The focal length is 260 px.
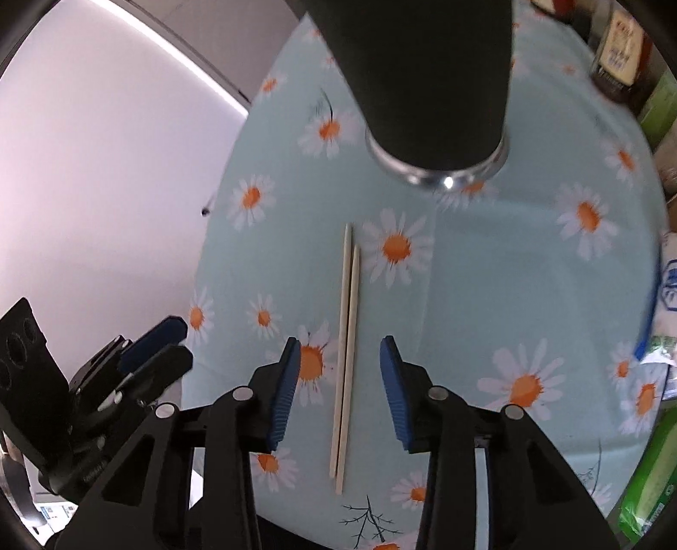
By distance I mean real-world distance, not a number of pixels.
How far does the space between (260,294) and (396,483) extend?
7.33 inches

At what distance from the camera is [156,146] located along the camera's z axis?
0.999 meters

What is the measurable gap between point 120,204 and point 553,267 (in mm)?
1437

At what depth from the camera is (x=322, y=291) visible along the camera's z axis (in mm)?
193

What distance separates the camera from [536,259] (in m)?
0.139

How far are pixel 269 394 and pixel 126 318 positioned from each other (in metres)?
1.407

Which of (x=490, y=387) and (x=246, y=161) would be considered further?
(x=246, y=161)

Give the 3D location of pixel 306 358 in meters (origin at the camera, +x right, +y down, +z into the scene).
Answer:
(-0.024, 0.062, 0.188)

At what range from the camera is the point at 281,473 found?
176 mm

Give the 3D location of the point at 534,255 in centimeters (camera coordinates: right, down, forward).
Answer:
(13.1, -1.4, 14.0)

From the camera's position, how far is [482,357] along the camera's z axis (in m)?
0.144

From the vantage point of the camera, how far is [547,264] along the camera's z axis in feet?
0.444

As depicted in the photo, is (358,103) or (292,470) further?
(292,470)

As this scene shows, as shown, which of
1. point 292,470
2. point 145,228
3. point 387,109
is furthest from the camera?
point 145,228

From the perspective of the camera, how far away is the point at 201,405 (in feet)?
0.726

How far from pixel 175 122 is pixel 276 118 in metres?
1.310

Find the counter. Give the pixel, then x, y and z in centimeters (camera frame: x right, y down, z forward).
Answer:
(491, 270), at (9.9, -0.4, 15.1)

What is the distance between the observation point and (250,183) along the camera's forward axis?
0.245m
